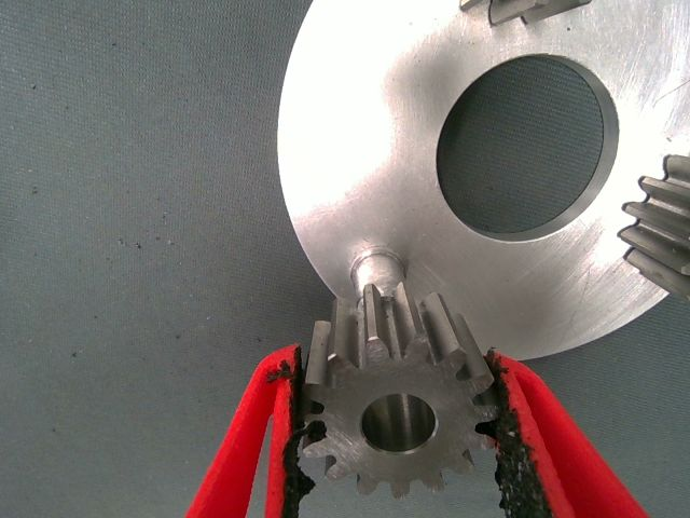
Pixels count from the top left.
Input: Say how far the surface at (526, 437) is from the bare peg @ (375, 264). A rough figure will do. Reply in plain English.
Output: I get 7 centimeters.
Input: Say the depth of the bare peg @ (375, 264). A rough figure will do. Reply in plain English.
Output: Depth: 12 centimeters.
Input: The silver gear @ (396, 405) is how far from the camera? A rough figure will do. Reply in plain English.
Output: It's about 9 centimeters away.
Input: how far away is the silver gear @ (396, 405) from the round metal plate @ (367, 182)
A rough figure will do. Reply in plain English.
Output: Around 6 centimeters.
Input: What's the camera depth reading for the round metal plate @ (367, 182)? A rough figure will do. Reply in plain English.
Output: I'd say 12 centimeters.
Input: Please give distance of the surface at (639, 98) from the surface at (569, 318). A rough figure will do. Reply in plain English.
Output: 7 centimeters
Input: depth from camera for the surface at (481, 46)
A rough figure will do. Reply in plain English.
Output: Looks like 11 centimeters.
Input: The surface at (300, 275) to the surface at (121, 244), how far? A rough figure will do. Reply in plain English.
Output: That's roughly 6 centimeters.
